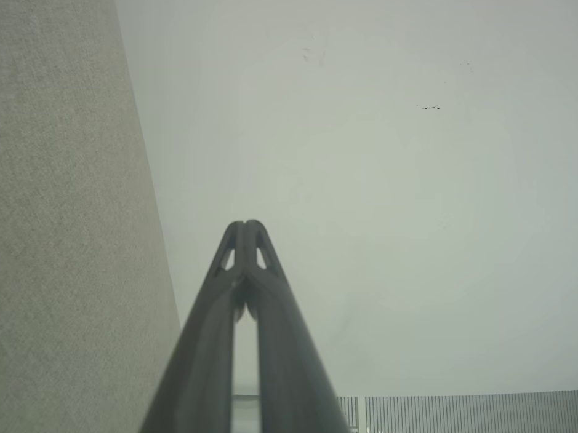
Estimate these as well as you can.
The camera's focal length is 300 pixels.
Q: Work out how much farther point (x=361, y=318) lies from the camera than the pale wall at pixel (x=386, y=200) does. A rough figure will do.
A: 0.23 m
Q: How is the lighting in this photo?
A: The light is soft and fairly even, with a slightly dull, greenish-grey tone.
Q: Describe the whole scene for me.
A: A dark grey two-fingered gripper reaches up from the bottom of the view, with its tips close together. Behind it is a large, smooth pale surface with a few small dark marks, beside a beige textured surface on the left. A strip with many fine parallel lines runs along the bottom right.
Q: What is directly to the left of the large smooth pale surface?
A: A beige, fabric-like textured surface
